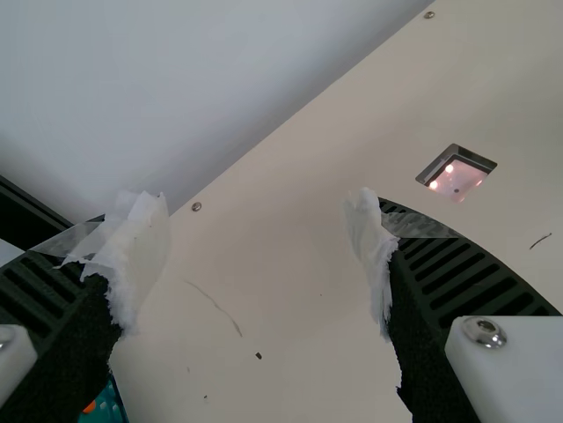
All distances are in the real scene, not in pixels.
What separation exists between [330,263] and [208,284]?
0.427ft

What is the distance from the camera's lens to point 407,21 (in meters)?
0.539

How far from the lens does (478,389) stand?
5.8 cm

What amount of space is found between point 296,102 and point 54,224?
14.03 inches

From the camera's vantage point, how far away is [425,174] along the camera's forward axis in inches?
13.90

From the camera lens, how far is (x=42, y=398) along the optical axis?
70mm

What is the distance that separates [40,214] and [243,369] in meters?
0.266

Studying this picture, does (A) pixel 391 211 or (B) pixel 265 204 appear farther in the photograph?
(B) pixel 265 204

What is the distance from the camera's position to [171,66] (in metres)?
0.395

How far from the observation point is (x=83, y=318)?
83mm

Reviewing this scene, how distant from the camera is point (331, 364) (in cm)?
28.2

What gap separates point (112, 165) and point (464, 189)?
0.392m

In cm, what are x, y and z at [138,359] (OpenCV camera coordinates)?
(-14.2, 15.2, 33.8)

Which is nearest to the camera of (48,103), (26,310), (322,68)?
(26,310)

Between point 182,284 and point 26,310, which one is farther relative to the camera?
point 182,284

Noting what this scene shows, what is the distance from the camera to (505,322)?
0.218ft

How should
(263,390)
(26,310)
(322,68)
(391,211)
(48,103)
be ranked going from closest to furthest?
(26,310)
(391,211)
(263,390)
(48,103)
(322,68)

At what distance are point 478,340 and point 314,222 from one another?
0.978 ft

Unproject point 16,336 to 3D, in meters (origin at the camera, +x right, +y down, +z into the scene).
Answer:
(-0.053, 0.026, 0.067)

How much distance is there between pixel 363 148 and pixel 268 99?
172mm

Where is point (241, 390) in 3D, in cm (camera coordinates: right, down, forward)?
(-3.4, 15.8, 29.2)

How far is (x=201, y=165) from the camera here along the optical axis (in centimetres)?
48.2

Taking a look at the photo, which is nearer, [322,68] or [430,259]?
[430,259]
